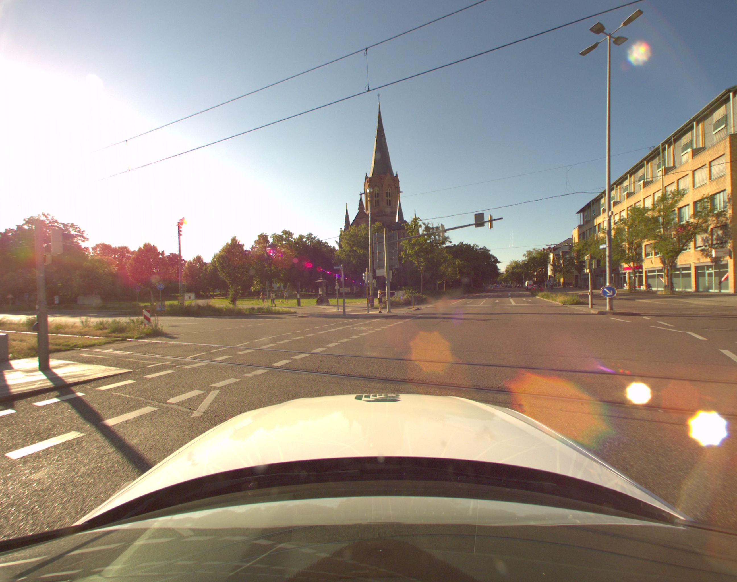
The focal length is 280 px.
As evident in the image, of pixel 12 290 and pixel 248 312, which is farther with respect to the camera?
pixel 12 290

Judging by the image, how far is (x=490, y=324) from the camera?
1170 cm

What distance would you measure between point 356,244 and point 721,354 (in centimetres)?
5124

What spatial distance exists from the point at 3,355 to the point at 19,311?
56132mm

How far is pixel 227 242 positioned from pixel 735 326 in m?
32.3

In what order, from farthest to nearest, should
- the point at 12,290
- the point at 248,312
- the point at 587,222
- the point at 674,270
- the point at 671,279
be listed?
1. the point at 587,222
2. the point at 12,290
3. the point at 671,279
4. the point at 674,270
5. the point at 248,312

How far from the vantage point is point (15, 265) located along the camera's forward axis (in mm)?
60625

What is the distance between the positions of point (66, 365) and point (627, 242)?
52985mm

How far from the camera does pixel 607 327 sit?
9.75 metres

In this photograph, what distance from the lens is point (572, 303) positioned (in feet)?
67.8

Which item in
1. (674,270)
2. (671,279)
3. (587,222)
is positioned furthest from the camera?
(587,222)

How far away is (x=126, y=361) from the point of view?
6.83 m

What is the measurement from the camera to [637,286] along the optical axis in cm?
3849

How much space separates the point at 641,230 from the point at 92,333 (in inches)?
1924

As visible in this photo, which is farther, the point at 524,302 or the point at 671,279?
the point at 671,279

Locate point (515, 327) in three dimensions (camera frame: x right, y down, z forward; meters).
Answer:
(5.47, 1.44, 10.65)

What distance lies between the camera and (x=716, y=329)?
28.8 feet

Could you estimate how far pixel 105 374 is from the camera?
563cm

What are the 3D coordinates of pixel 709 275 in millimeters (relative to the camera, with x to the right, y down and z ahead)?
(37100, -1505, 30475)

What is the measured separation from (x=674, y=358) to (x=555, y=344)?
83.9 inches

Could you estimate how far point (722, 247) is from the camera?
92.1 ft

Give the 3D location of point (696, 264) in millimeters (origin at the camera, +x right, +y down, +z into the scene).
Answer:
(37114, -2865, 31744)
